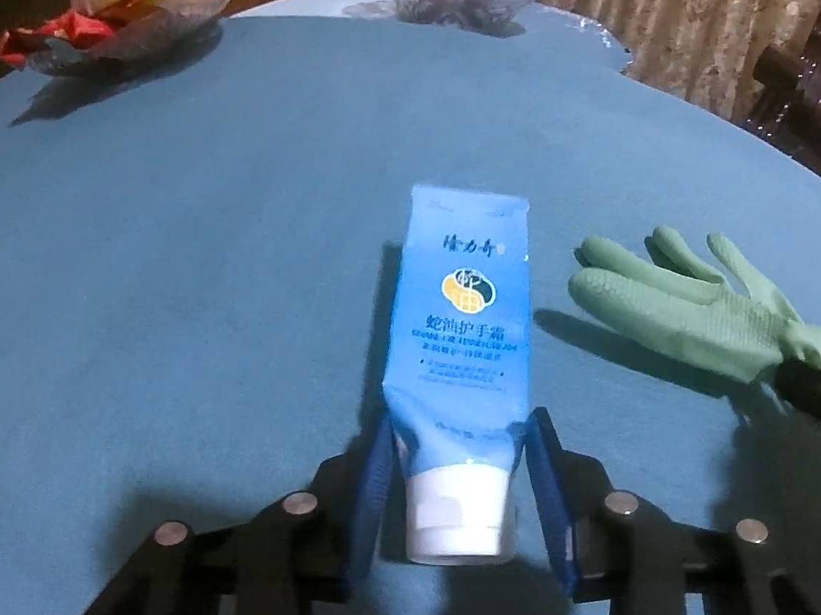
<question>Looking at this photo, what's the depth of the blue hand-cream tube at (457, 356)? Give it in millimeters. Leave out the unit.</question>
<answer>133</answer>
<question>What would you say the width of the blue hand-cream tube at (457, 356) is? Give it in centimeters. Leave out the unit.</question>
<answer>4.3</answer>
